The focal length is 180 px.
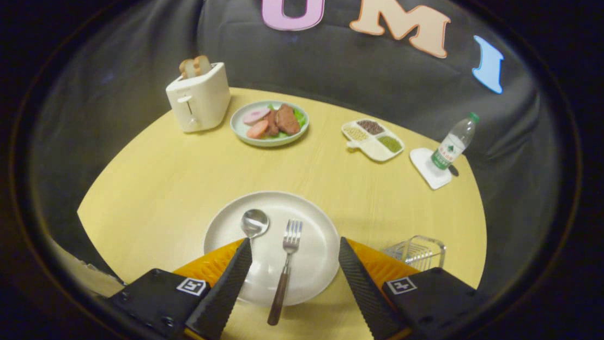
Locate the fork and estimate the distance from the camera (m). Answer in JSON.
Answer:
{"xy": [285, 269], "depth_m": 0.223}

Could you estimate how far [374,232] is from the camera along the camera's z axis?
28.7 centimetres

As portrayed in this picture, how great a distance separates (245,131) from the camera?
1.490 feet

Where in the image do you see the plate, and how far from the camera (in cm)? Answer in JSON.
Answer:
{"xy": [318, 256], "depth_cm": 24.4}

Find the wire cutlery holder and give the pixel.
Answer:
[418,250]

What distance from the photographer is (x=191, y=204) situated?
29.1 centimetres

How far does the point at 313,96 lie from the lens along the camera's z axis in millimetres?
669

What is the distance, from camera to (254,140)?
388 mm

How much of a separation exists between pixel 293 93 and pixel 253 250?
680 mm

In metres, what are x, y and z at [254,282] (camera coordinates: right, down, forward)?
(-0.070, 0.189, 0.205)

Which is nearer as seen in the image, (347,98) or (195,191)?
(195,191)

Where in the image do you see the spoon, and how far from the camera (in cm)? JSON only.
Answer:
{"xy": [253, 224], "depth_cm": 26.8}

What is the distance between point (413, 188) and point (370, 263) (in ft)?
1.147

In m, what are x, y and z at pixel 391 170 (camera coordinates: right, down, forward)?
(0.221, 0.000, 0.403)

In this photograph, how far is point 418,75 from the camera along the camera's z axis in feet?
1.396

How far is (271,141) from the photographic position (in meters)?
0.387

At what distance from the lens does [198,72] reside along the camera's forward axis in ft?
1.149

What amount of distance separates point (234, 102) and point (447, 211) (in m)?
0.768

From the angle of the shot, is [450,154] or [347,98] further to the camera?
[347,98]

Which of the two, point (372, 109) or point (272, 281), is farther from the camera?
point (372, 109)

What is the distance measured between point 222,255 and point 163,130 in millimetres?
568
